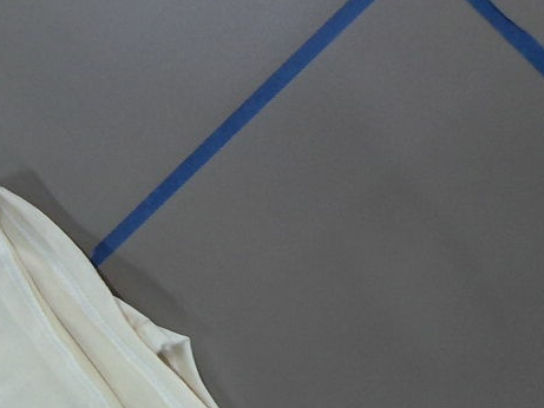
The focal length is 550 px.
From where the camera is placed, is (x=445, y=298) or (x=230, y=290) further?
(x=230, y=290)

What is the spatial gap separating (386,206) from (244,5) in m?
0.139

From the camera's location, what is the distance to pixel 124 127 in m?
0.321

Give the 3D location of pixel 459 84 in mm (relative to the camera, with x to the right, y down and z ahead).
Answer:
(98, -63, 289)

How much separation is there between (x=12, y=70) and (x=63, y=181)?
78mm

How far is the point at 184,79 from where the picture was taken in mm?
316

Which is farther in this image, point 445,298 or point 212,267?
point 212,267

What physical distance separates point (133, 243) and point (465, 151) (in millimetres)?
193

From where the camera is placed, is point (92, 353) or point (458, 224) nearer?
point (458, 224)

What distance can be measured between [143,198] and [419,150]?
0.159 m

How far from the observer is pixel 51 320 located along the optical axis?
0.326 metres

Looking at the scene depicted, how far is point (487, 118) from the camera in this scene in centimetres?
28.7

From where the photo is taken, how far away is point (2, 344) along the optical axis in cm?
33.6

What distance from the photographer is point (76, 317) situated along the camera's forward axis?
1.062ft

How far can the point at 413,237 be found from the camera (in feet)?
0.969

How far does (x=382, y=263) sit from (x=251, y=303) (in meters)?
0.077

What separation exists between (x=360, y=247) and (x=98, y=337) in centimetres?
16.4

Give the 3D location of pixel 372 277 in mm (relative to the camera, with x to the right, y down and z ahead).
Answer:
(55, 40, 300)

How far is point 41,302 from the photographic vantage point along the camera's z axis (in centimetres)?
32.3

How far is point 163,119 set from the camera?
31.8 centimetres

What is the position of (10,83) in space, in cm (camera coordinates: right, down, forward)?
(-16.3, -7.5, 33.4)
